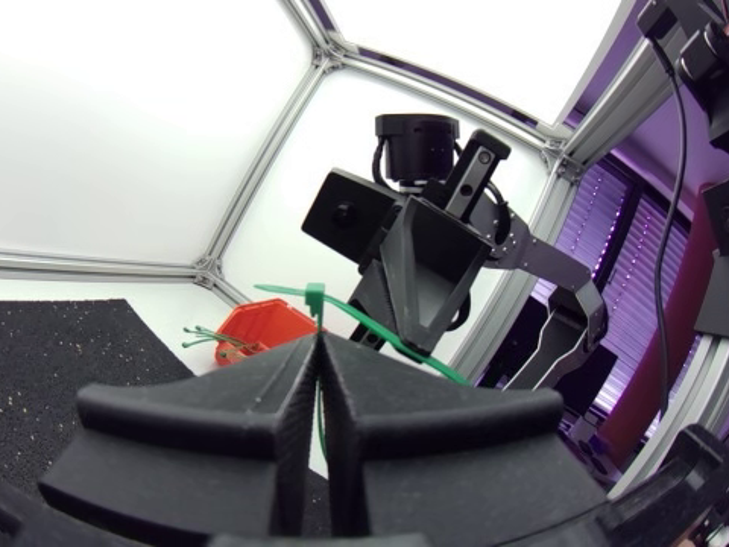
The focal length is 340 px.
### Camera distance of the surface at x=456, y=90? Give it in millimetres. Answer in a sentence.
Measured from the camera, the surface at x=456, y=90 is 805 millimetres away.

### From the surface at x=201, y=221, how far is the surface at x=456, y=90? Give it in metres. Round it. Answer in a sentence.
The surface at x=201, y=221 and the surface at x=456, y=90 sit about 0.77 metres from each other.

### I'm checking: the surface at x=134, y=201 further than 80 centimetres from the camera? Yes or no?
No.

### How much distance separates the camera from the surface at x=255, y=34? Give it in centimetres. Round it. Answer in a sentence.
The distance between the lens and the surface at x=255, y=34 is 62 centimetres.

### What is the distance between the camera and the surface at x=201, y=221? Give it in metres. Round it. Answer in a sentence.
The estimated depth of the surface at x=201, y=221 from the camera is 0.84 metres.

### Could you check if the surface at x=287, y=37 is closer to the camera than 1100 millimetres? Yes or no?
Yes.

